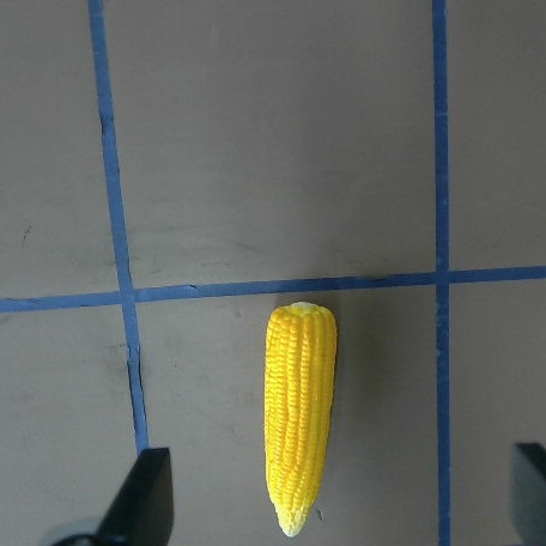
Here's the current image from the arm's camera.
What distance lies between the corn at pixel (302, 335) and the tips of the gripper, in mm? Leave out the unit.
227
